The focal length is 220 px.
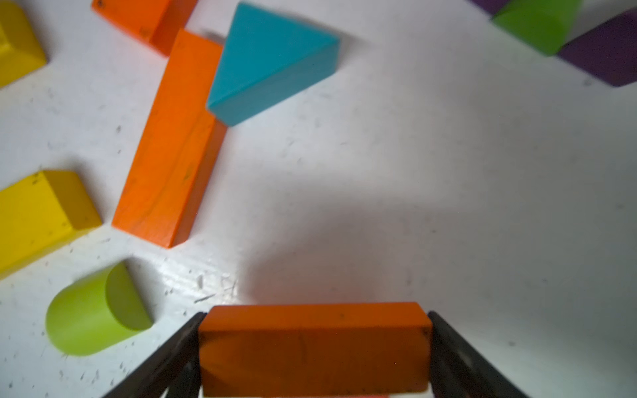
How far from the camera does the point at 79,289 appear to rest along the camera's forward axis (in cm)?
10.4

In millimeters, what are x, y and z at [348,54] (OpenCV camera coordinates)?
(16, -68, 114)

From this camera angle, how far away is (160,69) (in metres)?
0.112

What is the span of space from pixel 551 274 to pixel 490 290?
3.6 cm

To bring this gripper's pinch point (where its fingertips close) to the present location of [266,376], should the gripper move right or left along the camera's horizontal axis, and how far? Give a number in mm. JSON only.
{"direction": "left", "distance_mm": 19}

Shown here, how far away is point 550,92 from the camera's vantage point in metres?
0.118

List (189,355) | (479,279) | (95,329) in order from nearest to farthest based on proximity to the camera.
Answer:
(189,355) < (95,329) < (479,279)

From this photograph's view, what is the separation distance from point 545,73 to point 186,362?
0.206 meters

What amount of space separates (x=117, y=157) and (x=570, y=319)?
0.257 metres

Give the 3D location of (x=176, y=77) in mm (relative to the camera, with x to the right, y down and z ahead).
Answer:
(-63, -50, 99)

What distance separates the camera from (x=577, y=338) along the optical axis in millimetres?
125

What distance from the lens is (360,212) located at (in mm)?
118

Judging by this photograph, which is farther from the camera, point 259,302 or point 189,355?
point 259,302

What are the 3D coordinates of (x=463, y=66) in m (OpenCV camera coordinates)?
(0.077, -0.063, 0.116)

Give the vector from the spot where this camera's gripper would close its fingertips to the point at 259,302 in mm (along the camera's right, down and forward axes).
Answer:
(-31, 2, 23)

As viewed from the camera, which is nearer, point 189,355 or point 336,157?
point 189,355

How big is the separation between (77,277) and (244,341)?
0.338 ft

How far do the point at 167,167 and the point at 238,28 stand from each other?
6.2 centimetres

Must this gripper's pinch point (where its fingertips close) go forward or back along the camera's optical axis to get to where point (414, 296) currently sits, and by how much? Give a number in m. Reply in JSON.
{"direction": "forward", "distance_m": 0.026}

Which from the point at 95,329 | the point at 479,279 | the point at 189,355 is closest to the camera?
the point at 189,355

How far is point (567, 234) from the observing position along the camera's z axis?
0.400 ft

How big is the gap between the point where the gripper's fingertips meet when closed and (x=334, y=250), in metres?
0.035

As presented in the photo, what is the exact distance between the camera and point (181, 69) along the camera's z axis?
99mm

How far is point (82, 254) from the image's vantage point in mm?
115

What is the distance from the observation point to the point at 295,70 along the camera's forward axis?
0.302ft

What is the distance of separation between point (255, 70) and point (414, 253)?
0.364ft

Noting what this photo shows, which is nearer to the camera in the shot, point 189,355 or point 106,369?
point 189,355
